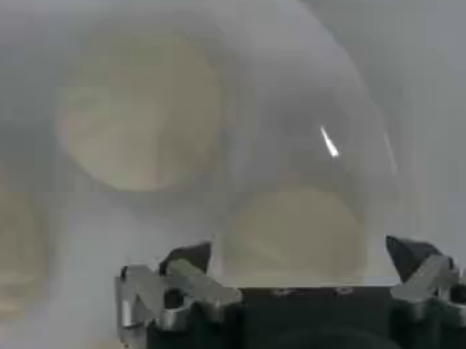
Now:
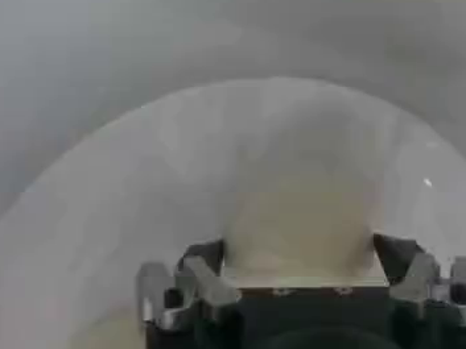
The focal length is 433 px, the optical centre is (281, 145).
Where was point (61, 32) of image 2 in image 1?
out of view
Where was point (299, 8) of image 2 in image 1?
out of view
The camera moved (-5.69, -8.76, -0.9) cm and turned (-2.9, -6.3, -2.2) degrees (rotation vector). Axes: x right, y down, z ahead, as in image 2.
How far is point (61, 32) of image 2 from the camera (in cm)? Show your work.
Match in image 1: out of view, so can't triangulate
Depth: about 20.1 cm
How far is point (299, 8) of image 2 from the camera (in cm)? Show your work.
Match in image 1: out of view, so can't triangulate
Depth: about 22.2 cm
